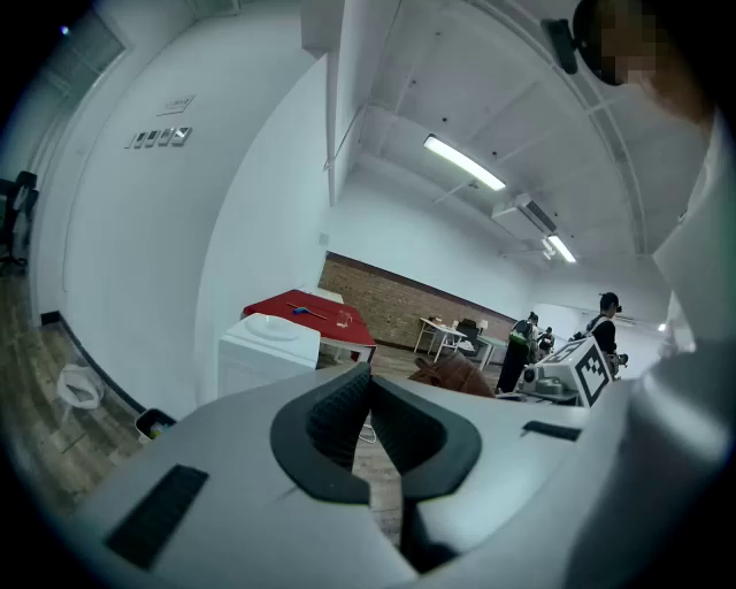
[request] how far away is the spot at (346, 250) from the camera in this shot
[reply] 2.94 m.
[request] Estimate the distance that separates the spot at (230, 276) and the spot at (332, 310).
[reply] 1.00 m.
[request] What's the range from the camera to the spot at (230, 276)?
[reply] 0.64 m.
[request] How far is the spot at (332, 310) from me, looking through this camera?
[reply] 1.58 m.
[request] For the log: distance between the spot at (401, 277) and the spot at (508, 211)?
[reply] 2.12 m.
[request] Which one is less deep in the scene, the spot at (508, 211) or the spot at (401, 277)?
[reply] The spot at (508, 211).
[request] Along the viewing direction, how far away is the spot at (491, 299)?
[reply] 3.60 m.
